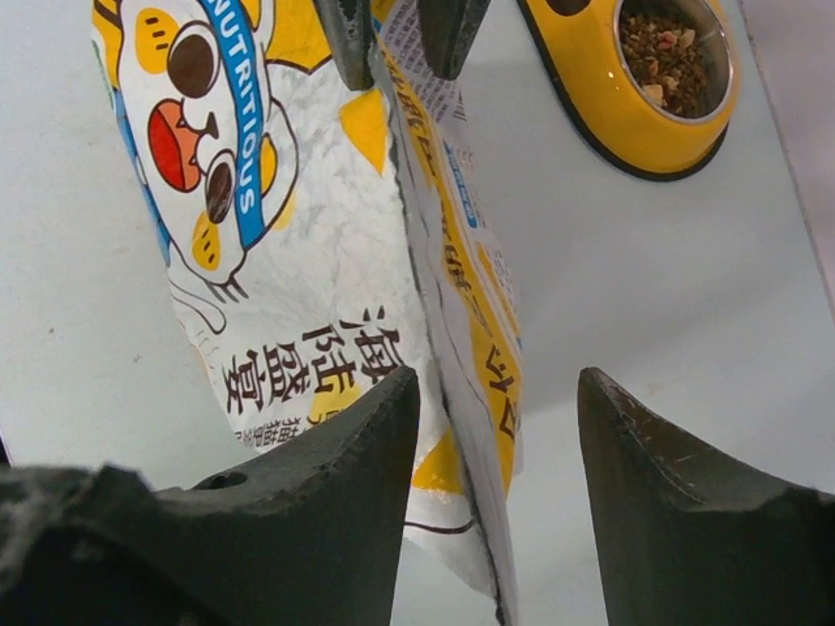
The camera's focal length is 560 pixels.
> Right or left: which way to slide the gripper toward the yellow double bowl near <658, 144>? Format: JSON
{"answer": "right"}
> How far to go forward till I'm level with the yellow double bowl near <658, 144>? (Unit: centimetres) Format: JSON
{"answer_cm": 35}
